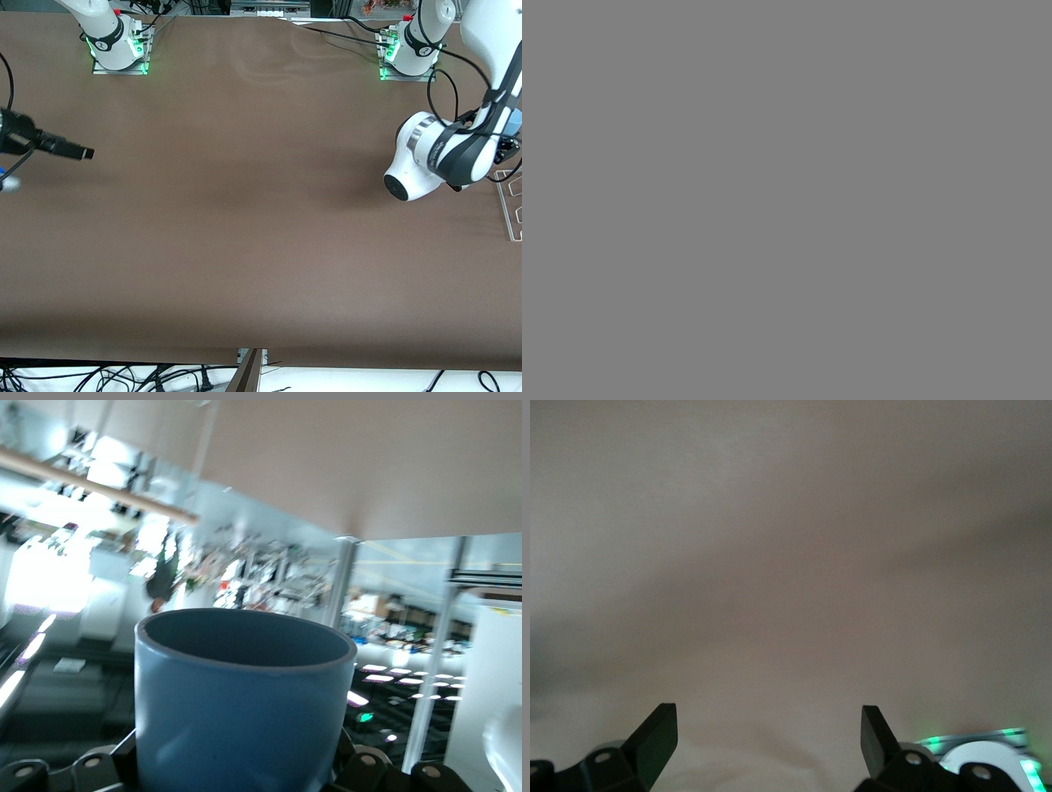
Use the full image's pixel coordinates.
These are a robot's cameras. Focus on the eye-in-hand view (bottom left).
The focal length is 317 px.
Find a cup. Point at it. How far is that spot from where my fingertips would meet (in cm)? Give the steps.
Where the fingertips would meet: at (243, 719), depth: about 16.4 cm
Cup: at (241, 698), depth: about 7.8 cm
Forward = object depth - fingertip depth = 7.8 - 16.4 = -8.6 cm
Right of the fingertips: about 0.5 cm
Down from the fingertips: about -3.8 cm
Distance = sqrt(forward^2 + right^2 + down^2) = sqrt((-8.6)^2 + 0.5^2 + (-3.8)^2) = 9.4 cm
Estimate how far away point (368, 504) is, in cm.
63.2
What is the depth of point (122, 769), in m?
0.107
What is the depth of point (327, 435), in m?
0.418
